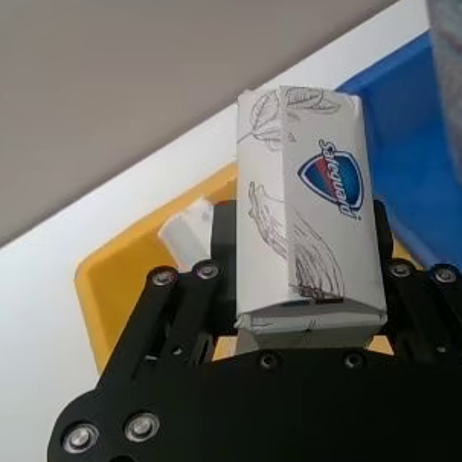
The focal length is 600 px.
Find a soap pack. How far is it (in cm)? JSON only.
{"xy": [305, 211], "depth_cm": 14.2}
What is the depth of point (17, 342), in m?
0.45
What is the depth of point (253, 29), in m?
0.56
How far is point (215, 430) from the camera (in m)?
0.10
